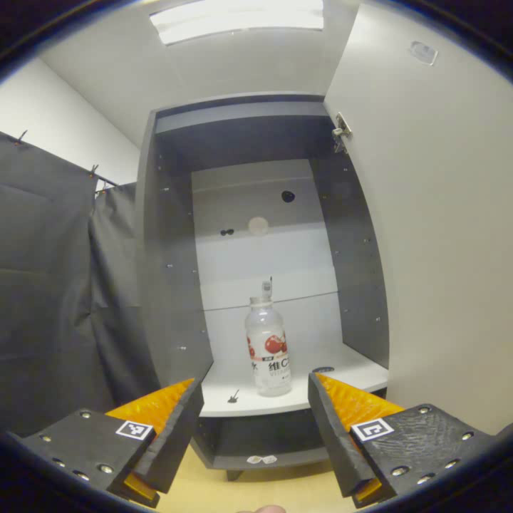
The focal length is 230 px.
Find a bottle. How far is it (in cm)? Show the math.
Pixel: (268, 350)
Edges: (247, 342), (285, 336)
Apparent span = √((285 − 247)² + (342 − 336)²) = 38 px
True span ≈ 6.4 cm
Depth = focal length × true span ÷ apparent span = 230 × 6.4 ÷ 38 = 38.7 cm
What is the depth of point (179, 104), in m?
0.380
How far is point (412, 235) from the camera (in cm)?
23.7
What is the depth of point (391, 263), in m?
0.294
